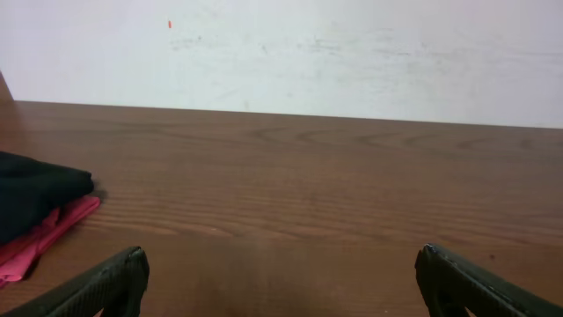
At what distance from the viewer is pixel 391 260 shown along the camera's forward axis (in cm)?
30.1

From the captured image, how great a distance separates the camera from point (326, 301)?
25.7 cm

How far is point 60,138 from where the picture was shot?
1.551 feet

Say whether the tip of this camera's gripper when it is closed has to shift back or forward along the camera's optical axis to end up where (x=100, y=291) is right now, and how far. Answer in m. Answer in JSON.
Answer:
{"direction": "back", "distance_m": 0.025}

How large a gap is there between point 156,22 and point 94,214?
0.366 meters

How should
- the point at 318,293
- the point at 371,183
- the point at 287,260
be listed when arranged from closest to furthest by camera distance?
the point at 318,293 → the point at 287,260 → the point at 371,183

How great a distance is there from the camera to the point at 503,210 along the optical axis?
382 millimetres

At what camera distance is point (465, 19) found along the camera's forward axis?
1.678 ft

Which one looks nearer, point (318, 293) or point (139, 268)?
point (139, 268)

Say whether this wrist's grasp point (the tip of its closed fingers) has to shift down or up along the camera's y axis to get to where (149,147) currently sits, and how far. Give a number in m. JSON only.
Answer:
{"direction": "up", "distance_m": 0.053}

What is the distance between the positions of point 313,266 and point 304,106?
0.380m

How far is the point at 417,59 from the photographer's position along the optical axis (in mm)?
548

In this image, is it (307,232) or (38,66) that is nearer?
(307,232)

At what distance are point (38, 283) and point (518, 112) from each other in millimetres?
835

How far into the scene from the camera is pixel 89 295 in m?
0.067

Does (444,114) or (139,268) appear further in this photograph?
(444,114)

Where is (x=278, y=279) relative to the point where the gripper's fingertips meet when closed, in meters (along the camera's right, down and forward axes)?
(-0.004, 0.082, 0.178)

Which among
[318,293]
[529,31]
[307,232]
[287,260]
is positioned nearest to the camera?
[318,293]

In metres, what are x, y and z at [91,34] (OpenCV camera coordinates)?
(-0.362, -0.234, 0.531)

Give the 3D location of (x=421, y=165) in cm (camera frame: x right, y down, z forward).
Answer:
(22.6, 1.1, 46.5)

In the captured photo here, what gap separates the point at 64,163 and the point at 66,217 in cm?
14.7

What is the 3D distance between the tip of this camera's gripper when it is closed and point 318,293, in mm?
194

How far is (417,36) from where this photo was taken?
52.6 centimetres

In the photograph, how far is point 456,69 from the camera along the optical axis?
557 millimetres

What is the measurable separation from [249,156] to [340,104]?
0.249 meters

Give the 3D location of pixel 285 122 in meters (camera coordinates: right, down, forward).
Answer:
(0.004, -0.073, 0.572)

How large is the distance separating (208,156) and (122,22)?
1.020 ft
